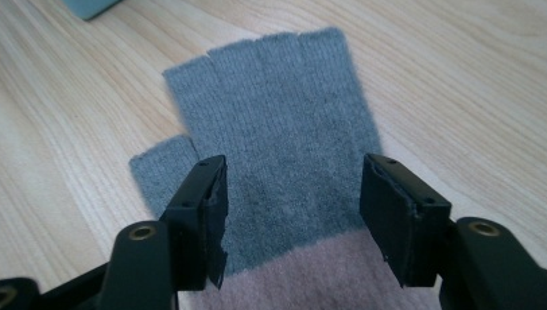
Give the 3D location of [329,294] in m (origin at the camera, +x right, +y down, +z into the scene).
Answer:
(0.022, 0.054, 0.114)

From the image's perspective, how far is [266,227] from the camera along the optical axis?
12.3 centimetres

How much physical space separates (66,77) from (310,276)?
158mm

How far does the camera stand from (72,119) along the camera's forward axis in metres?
0.144

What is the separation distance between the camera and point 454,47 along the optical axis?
154 millimetres

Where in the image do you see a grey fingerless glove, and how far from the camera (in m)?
[282,116], 0.141 m

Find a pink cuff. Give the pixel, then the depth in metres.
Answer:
[309, 278], 0.116 metres

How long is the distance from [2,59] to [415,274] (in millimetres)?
219

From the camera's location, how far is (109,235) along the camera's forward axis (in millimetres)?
123

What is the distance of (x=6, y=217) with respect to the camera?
0.127m

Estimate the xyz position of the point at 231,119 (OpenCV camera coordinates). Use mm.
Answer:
(-20, -17, 141)

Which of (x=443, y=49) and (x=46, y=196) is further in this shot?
(x=443, y=49)

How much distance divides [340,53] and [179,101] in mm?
86

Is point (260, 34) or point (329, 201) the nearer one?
point (329, 201)

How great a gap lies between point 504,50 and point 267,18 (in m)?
0.126

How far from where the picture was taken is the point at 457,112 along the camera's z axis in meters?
0.140

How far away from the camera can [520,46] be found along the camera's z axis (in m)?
0.153

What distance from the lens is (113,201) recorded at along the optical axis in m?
0.128

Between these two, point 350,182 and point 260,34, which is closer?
point 350,182
